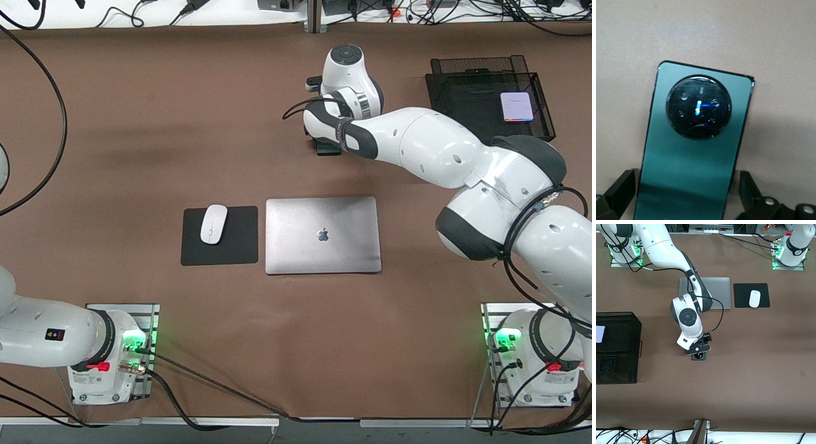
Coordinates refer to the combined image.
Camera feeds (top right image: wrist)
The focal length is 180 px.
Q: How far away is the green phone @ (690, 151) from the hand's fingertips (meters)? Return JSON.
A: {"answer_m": 0.042}
